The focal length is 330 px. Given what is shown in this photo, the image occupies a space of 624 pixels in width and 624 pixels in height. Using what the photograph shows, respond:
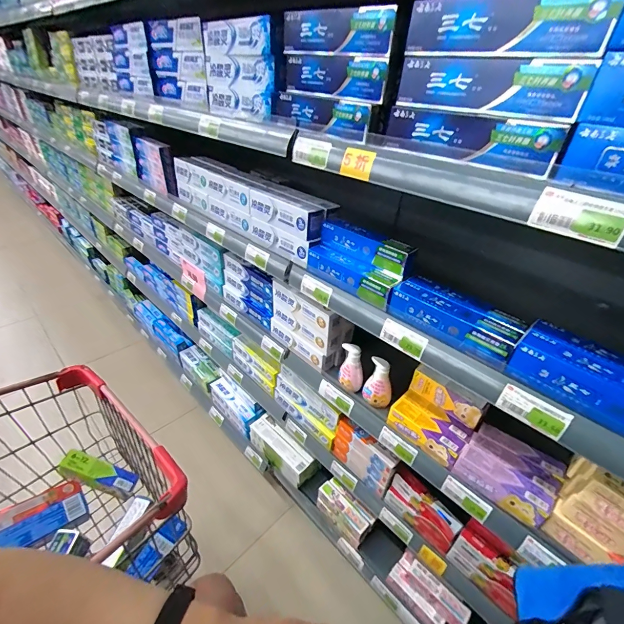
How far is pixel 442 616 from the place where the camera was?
2.448ft

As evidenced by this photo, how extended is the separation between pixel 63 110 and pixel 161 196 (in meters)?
0.801

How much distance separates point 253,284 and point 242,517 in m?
0.773

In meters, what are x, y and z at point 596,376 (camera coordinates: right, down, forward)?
(0.342, 0.078, 0.403)

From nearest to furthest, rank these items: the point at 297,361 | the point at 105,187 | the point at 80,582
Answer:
the point at 80,582
the point at 297,361
the point at 105,187

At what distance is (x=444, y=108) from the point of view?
1.352 ft

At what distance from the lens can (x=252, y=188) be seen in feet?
2.471

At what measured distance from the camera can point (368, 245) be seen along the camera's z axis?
60.9 cm

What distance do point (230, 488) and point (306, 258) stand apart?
0.904 metres

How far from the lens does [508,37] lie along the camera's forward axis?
34.7 centimetres

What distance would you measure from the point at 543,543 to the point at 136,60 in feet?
4.281

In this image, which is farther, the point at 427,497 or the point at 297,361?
the point at 297,361

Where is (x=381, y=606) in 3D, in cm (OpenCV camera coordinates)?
(19.4, 82.4, 93.5)

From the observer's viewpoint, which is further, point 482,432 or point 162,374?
point 162,374

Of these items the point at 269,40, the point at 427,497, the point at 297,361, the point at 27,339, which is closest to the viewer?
the point at 269,40

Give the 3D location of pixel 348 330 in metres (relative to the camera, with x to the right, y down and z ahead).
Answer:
(0.086, 0.043, 0.783)

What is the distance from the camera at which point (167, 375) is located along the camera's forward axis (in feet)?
4.668

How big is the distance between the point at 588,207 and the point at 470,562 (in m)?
0.688

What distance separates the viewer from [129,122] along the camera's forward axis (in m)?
1.014

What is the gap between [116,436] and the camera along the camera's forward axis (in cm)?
68.0

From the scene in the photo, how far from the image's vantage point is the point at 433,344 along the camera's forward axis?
530 mm

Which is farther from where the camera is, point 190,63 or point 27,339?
point 27,339

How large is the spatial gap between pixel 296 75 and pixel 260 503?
1195 millimetres
